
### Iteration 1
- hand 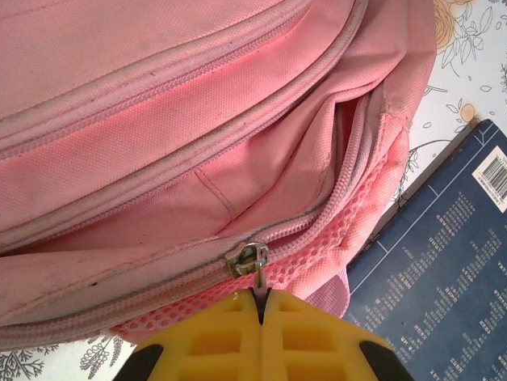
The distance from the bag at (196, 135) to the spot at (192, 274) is 4.8 centimetres.

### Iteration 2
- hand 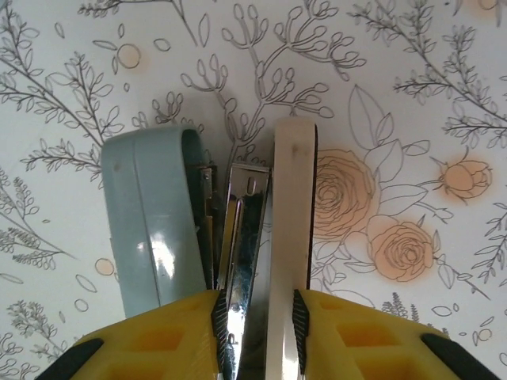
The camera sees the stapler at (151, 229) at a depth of 9.7 centimetres.
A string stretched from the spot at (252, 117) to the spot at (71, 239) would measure 9.5 centimetres.
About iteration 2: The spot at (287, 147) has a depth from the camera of 9.9 centimetres.
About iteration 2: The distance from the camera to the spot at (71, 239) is 13.4 centimetres.
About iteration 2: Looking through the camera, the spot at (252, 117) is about 12.3 centimetres away.
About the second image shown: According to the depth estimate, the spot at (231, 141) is 12.5 centimetres from the camera.
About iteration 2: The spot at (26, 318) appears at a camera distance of 14.2 centimetres.
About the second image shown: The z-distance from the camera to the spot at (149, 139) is 9.7 centimetres.
